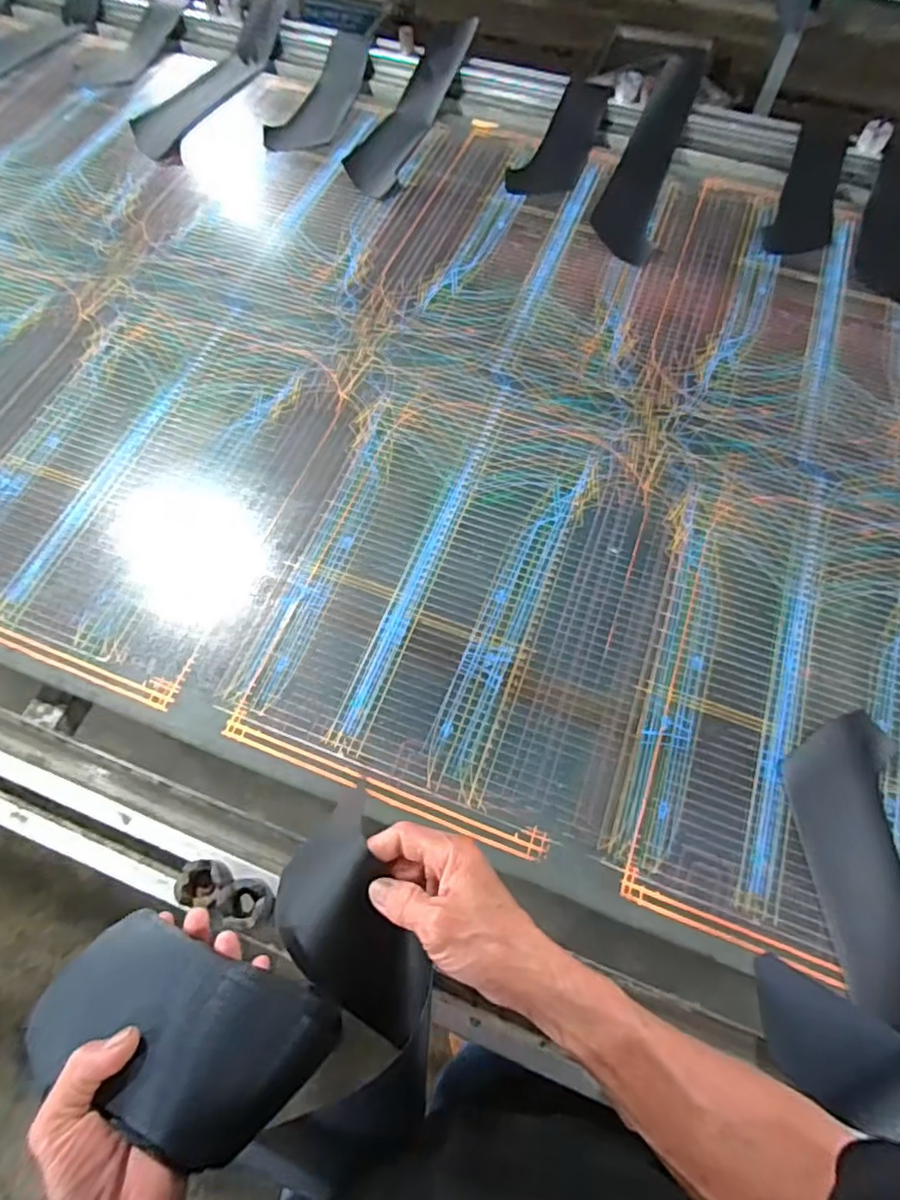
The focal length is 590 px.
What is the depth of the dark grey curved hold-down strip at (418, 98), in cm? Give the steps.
Opposite edges: (476, 19), (359, 192)
Actual span ~ 33.0 cm
Apparent span = sqrt((476 - 359)**2 + (192 - 19)**2) = 209 px
Distance from the camera = focal length * actual span / apparent span = 590 * 33.0 / 209 = 93.2 cm
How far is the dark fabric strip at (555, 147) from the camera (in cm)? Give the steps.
Opposite edges: (607, 87), (528, 197)
Actual span ~ 21.4 cm
Apparent span = sqrt((607 - 528)**2 + (197 - 87)**2) = 135 px
Distance from the camera = focal length * actual span / apparent span = 590 * 21.4 / 135 = 93.5 cm
